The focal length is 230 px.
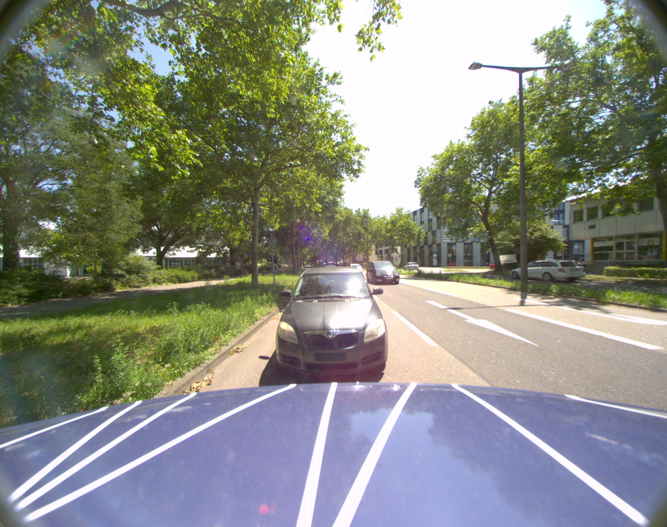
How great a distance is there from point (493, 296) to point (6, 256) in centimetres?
2354

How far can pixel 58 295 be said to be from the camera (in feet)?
33.8

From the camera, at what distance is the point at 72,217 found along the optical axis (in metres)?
11.8

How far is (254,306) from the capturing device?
24.4ft

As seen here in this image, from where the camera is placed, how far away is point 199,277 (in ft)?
68.9

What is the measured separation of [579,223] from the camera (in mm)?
27516

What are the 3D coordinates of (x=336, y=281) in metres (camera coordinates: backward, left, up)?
(-4.33, -0.04, -0.29)

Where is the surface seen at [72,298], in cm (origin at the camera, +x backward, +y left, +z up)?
(-1078, 1208, -148)

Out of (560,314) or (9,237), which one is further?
(9,237)

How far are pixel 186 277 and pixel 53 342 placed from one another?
611 inches

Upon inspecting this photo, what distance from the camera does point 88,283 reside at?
12.8 metres

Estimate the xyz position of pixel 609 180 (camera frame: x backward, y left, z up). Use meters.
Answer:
(-16.02, -18.77, 5.82)

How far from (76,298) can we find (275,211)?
11.8m

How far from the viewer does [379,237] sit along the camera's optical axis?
66640 mm

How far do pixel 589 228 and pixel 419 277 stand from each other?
21.0 metres

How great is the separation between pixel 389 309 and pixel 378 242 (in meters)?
59.9

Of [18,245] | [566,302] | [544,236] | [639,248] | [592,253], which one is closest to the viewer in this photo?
[566,302]

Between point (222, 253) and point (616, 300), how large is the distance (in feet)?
133

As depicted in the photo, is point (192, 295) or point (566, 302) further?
point (192, 295)

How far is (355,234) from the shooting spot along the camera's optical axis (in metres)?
60.6

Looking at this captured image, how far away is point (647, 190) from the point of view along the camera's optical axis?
1491cm

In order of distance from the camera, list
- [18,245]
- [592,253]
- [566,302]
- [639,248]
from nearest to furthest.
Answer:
[566,302] < [18,245] < [639,248] < [592,253]

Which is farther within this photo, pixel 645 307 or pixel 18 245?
pixel 18 245
